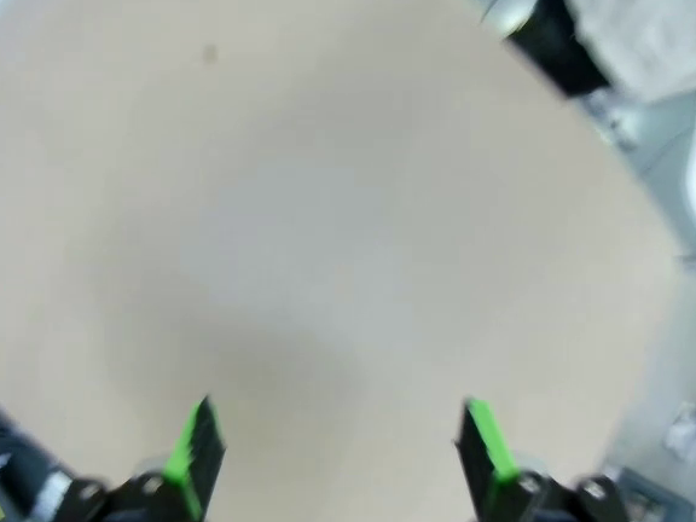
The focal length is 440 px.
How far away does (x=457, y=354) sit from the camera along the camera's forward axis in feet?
1.24

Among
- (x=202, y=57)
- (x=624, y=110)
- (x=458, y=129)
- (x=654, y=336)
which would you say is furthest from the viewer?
(x=624, y=110)

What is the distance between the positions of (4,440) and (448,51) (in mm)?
655

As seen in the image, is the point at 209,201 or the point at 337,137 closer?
the point at 209,201

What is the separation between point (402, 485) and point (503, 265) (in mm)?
225

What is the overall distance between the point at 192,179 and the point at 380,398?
23.7 centimetres

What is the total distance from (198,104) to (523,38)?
27.34 inches

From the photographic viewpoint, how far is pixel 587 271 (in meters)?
0.43

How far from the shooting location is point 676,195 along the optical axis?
1.62 metres

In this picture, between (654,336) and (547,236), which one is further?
(654,336)

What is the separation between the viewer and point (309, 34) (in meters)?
0.36

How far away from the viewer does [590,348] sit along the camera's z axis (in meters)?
0.43

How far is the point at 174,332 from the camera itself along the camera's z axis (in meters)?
0.32

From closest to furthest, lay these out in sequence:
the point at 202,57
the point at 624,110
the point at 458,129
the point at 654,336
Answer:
the point at 202,57 → the point at 458,129 → the point at 654,336 → the point at 624,110

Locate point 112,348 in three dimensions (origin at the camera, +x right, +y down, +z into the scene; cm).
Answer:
(-18.3, 6.7, 30.2)

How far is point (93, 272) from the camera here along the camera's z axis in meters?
0.30

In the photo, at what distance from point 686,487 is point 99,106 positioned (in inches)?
110.88

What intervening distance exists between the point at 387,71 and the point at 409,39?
0.05 meters

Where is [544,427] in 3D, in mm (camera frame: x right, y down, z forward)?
(207, 172, 403)

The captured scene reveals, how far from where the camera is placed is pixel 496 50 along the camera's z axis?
419 millimetres

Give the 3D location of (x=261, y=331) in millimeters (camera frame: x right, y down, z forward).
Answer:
(-68, 55, 335)

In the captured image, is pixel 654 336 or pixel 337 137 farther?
pixel 654 336

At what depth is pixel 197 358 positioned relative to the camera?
1.048 feet
